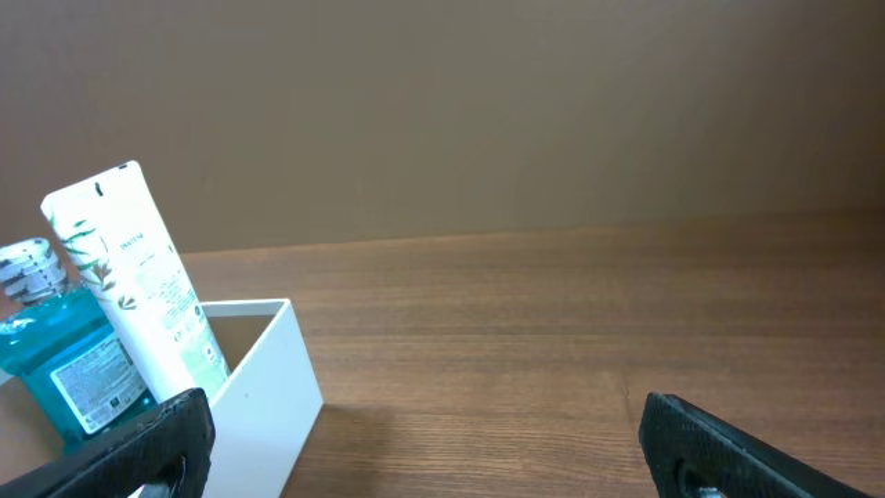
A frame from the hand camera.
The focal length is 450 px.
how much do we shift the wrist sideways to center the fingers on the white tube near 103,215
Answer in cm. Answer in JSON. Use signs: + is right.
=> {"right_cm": -19.2}
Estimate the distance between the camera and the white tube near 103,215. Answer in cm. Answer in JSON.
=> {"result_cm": 25.3}
